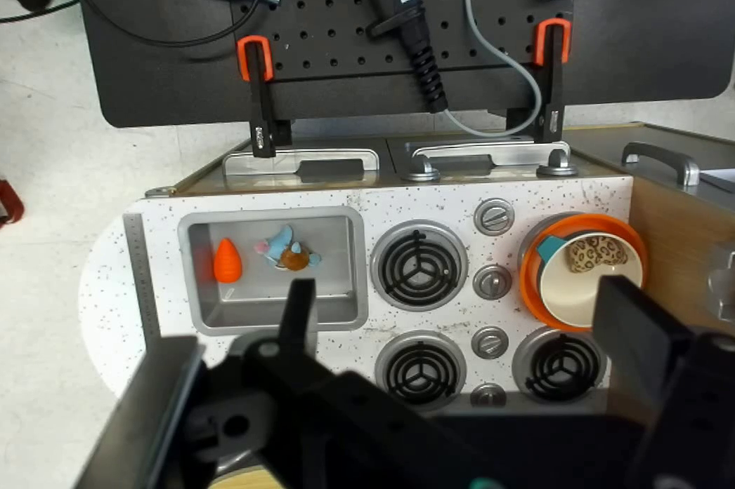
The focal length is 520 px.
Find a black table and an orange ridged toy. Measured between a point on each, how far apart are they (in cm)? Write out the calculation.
Black table: at (166, 74), depth ≈ 54.1 cm
Orange ridged toy: at (225, 262), depth ≈ 81.0 cm
Difference across the image ≈ 21.0 cm
Depth difference = 81.0 - 54.1 = 26.9 cm
Total distance = √(difference across the image² + depth difference²) = √(21.0² + 26.9²) = 34.1 cm
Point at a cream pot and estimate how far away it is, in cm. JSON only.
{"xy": [571, 299], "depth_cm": 67.5}
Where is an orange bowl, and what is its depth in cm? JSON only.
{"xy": [529, 285], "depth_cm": 66.5}
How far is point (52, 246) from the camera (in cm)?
136.9
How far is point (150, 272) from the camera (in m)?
0.76
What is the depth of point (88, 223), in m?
1.35
